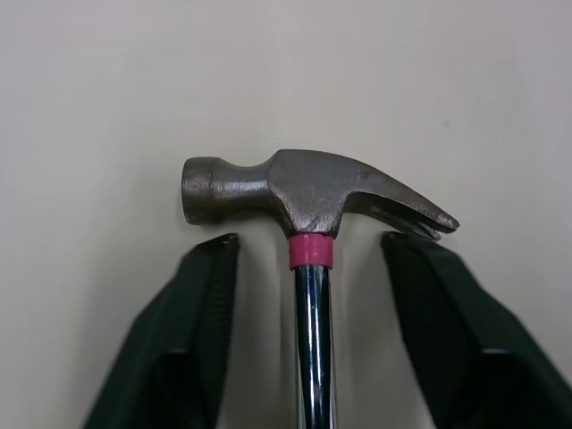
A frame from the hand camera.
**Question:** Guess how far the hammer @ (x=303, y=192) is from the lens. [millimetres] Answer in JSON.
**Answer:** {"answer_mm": 94}

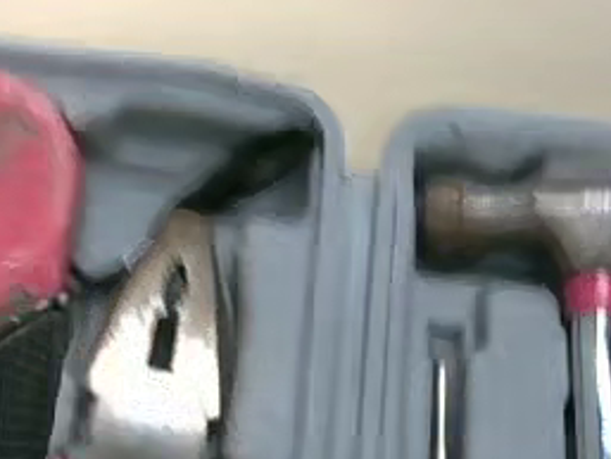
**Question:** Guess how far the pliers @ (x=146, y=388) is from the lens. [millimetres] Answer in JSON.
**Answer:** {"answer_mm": 176}

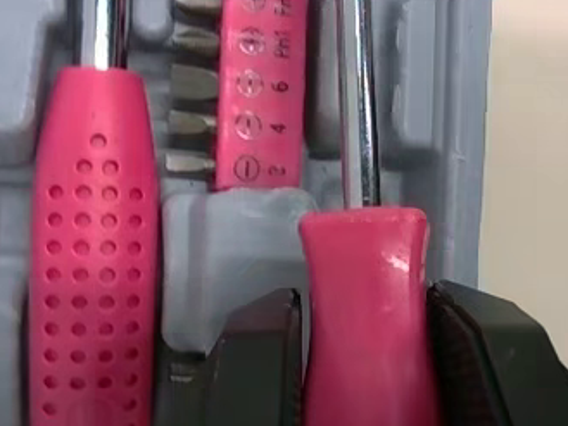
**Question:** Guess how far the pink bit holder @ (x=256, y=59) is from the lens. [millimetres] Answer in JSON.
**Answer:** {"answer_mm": 124}

